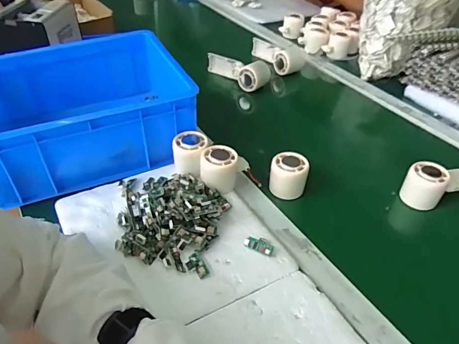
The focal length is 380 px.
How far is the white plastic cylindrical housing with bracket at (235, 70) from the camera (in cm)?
89.4
